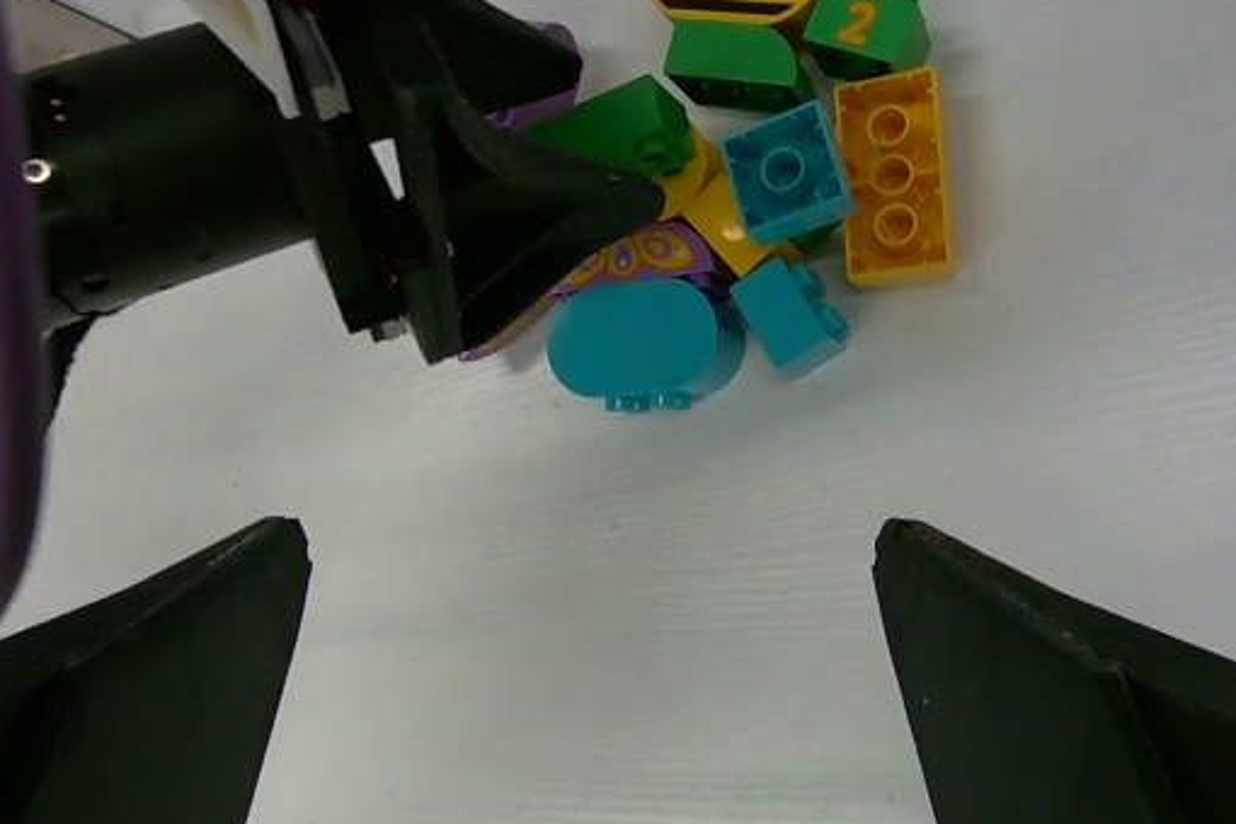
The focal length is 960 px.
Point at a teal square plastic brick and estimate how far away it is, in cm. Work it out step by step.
Pixel: (784, 161)
Edges: (771, 119), (805, 233)
Span in pixels = sqrt((805 - 771)**2 + (233 - 119)**2) = 119 px
True span ~ 3.6 cm
Depth = focal length * true span / span in pixels = 960 * 3.6 / 119 = 29.0 cm
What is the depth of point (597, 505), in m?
0.358
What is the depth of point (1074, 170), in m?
0.291
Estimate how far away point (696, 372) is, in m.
0.312
